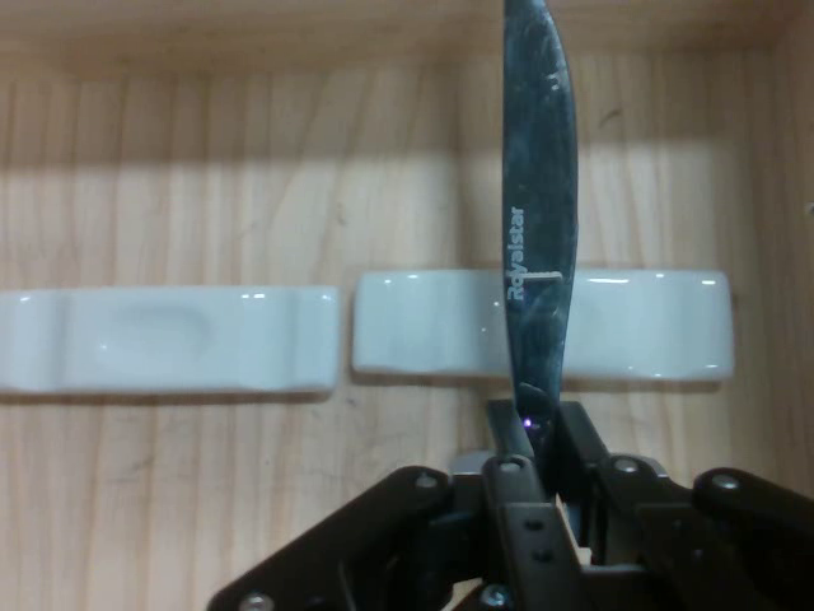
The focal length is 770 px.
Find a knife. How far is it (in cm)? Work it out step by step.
Position in the image: (533, 217)
Opposite edges: (503, 240), (576, 240)
Span in the image = 576 - 503 = 73 px
Physical span ~ 1.7 cm
Distance from the camera = focal length * physical span / span in the image = 770 * 1.7 / 73 = 17.9 cm
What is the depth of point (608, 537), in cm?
13.0
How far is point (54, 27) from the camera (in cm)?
24.1
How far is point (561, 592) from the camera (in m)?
0.095
